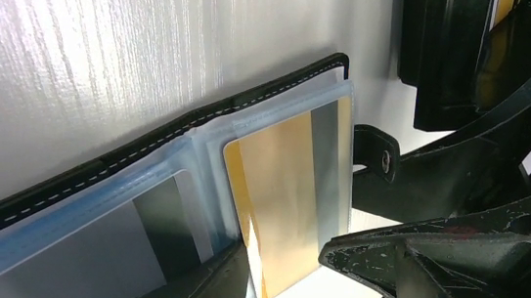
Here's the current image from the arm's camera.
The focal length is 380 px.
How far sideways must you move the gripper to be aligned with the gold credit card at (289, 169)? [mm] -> left by 12 mm
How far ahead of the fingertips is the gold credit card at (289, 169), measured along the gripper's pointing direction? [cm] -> 2.1 cm
